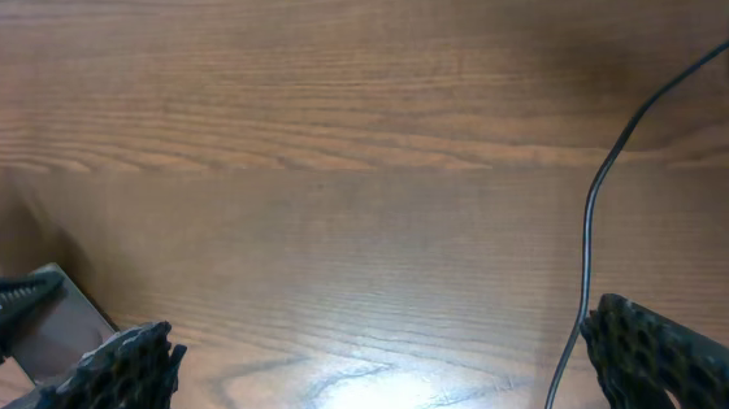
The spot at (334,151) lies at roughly forty-two centimetres from the camera.
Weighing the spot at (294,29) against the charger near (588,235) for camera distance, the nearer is the charger near (588,235).
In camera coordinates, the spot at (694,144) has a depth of thirty-four centimetres.
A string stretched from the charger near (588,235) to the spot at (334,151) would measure twenty-four centimetres.
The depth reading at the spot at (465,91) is thirty-nine centimetres.
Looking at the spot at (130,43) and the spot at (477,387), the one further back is the spot at (130,43).
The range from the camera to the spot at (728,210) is thirty-three centimetres.
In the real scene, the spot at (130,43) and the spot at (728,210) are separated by sixty-two centimetres, point to point.
